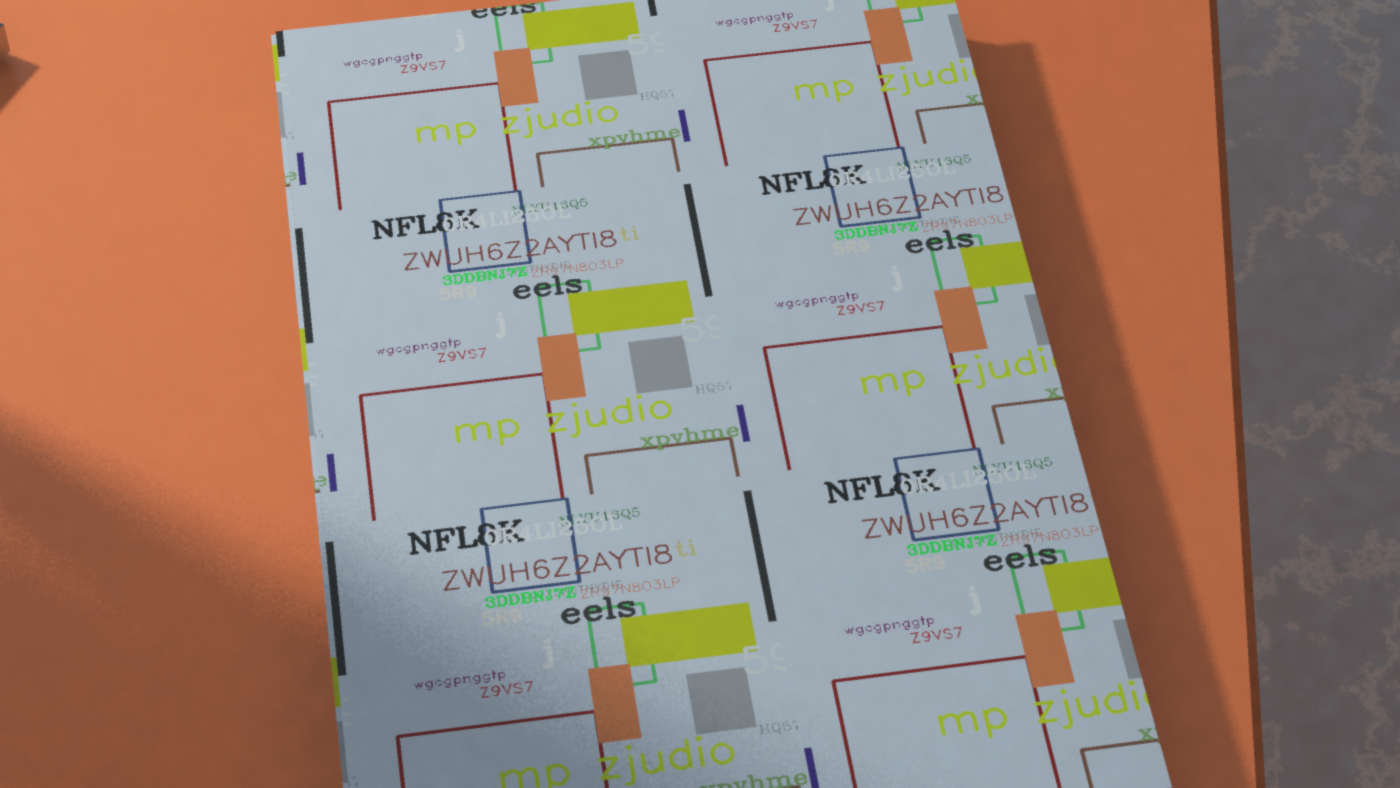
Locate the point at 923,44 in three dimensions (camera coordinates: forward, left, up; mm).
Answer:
(687, -45, 71)

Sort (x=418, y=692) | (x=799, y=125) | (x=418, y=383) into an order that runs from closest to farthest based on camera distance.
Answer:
(x=418, y=692) < (x=418, y=383) < (x=799, y=125)

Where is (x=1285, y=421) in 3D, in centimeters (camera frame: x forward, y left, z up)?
(143.8, -24.9, -1.2)

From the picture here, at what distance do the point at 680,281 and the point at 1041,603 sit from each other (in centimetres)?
9.9

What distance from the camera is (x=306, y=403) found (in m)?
0.631

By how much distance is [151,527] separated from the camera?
0.637 m

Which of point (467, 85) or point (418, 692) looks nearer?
point (418, 692)

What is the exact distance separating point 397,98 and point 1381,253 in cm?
89.5

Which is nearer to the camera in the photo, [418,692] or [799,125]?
[418,692]

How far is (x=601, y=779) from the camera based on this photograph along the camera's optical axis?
0.578 m

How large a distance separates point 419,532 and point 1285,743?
78.7cm

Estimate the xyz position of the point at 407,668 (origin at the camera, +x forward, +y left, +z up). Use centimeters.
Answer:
(59.3, 5.1, -4.8)

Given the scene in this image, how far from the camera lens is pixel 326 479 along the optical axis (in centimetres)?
61.9

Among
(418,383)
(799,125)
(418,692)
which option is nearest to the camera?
(418,692)

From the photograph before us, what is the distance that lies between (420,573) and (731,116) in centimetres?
12.5

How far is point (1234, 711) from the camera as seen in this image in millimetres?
609

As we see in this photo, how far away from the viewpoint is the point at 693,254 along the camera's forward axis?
65.2 cm

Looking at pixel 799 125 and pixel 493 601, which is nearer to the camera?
pixel 493 601

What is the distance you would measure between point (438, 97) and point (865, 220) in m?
0.091

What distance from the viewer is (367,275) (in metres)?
0.650

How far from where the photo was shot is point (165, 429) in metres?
0.652

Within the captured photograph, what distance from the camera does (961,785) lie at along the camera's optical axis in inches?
22.72

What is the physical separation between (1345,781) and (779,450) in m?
0.756
